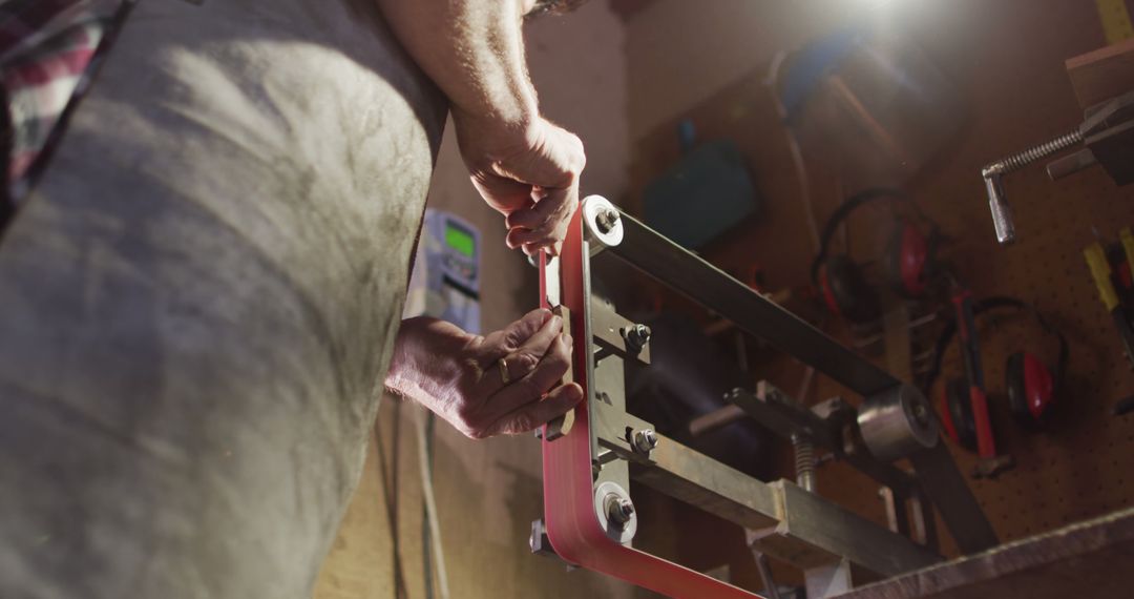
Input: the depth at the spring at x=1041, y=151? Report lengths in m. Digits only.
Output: 1.69
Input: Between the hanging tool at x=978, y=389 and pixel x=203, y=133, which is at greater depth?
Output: hanging tool at x=978, y=389
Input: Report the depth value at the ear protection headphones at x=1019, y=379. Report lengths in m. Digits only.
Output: 2.01
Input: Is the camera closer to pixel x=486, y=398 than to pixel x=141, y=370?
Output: No
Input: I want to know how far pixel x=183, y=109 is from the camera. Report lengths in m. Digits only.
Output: 1.13
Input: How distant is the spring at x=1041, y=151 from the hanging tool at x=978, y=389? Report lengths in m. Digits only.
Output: 0.45
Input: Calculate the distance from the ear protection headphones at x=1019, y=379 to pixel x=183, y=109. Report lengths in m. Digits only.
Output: 1.25
